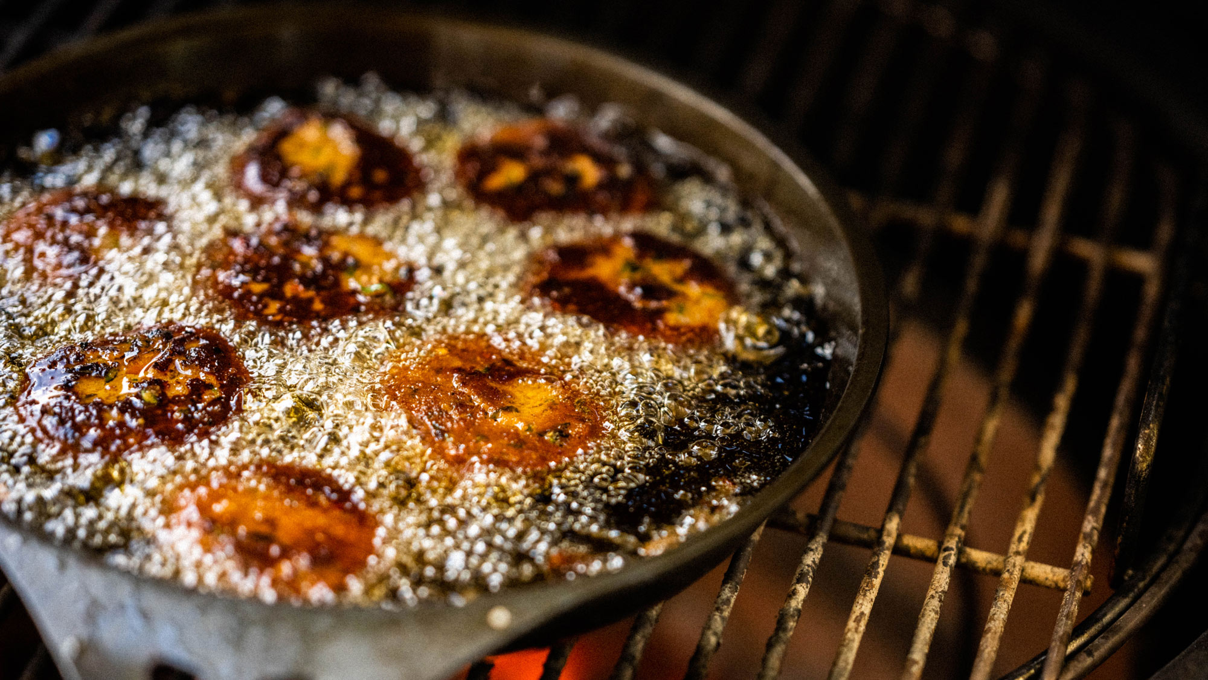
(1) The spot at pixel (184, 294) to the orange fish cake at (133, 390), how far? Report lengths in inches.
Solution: ~1.9 inches
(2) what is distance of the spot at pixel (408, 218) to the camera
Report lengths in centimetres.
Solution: ~45.4 centimetres
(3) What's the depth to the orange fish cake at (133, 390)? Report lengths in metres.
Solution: ~0.371 metres
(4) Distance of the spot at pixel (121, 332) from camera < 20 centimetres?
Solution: no
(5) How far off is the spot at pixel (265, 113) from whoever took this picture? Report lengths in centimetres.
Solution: ~49.0 centimetres
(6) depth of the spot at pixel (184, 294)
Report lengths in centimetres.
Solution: ~40.7 centimetres
